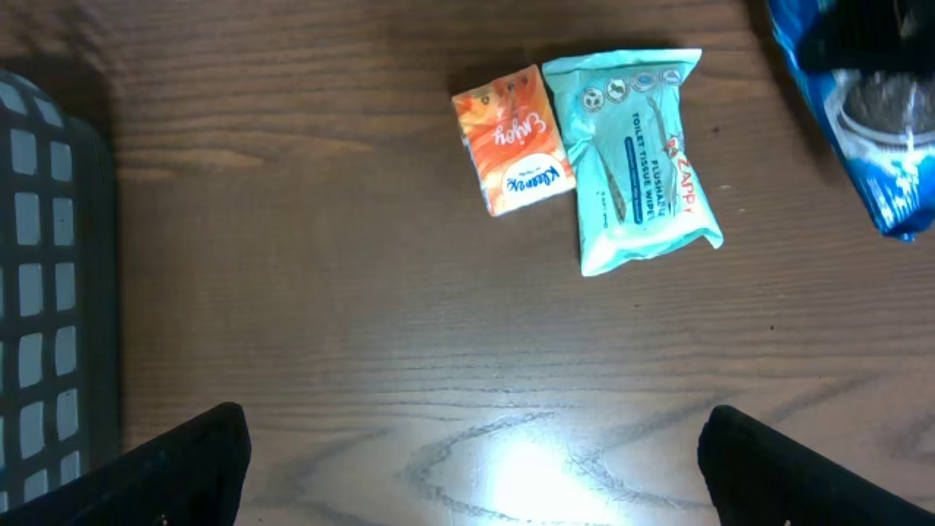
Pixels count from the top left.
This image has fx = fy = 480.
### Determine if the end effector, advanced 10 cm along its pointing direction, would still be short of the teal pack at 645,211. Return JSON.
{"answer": true}

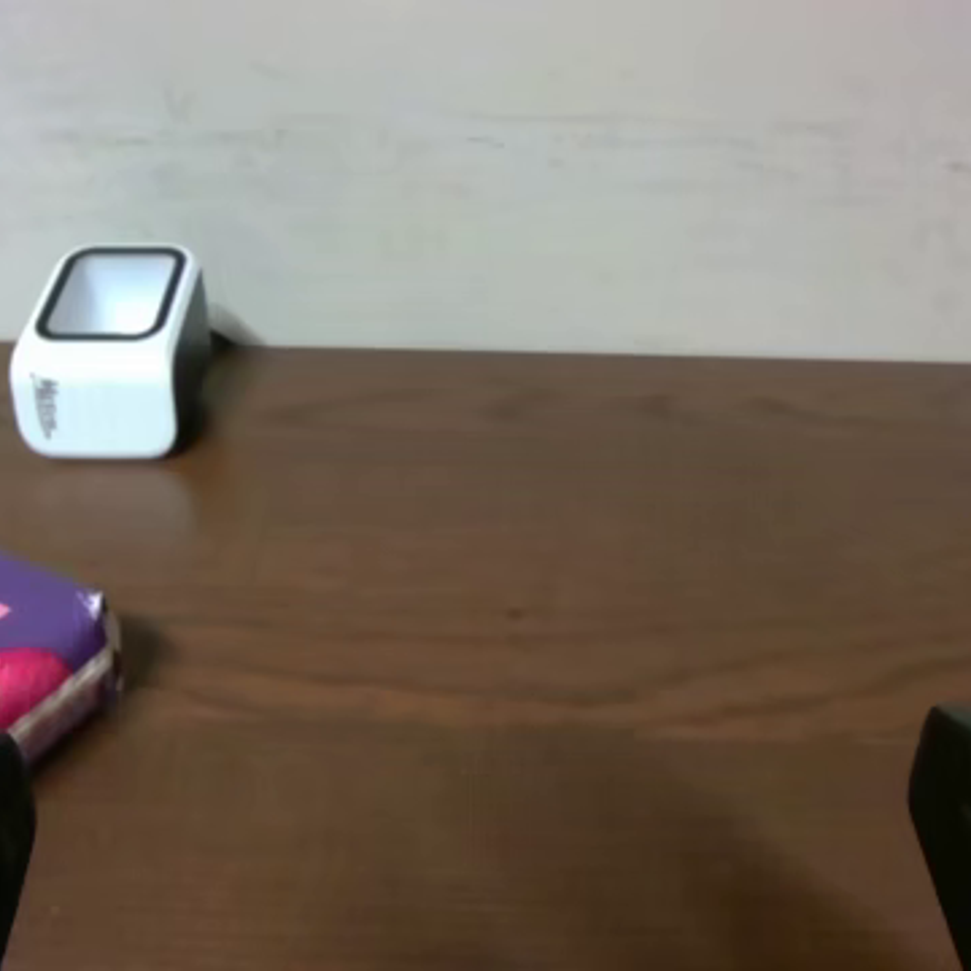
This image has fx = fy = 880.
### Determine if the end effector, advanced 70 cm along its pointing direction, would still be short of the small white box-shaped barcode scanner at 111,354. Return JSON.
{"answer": false}

